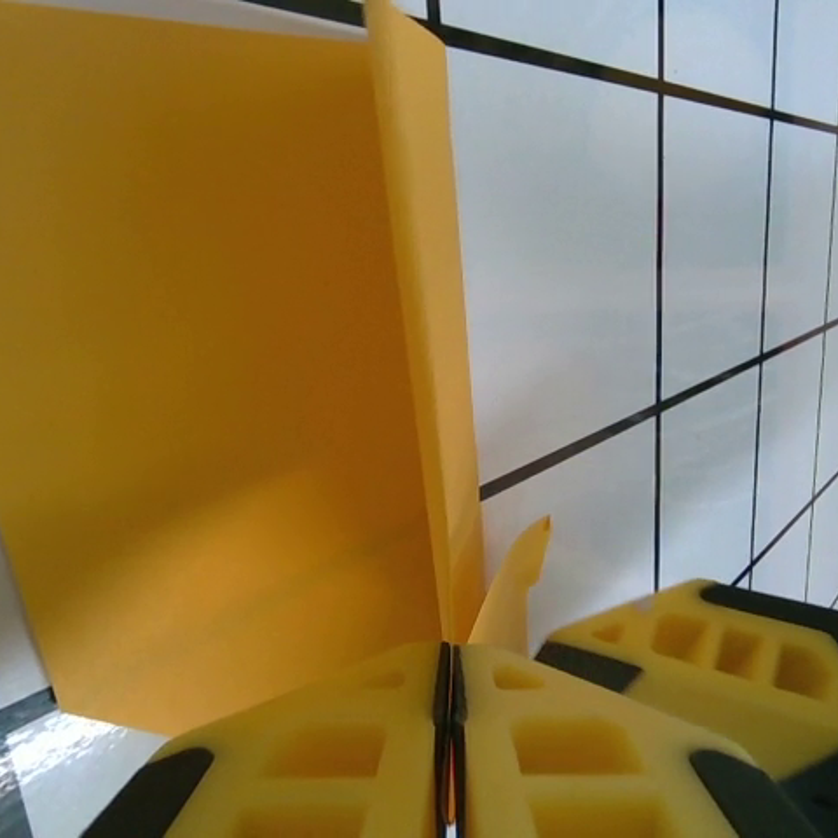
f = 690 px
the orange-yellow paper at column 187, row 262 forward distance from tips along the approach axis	3.6 cm
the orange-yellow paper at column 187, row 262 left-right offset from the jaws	Left: 4.0 cm
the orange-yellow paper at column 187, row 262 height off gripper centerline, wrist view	Up: 4.8 cm
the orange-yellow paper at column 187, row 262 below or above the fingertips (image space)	Above
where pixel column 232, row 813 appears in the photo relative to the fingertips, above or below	Below
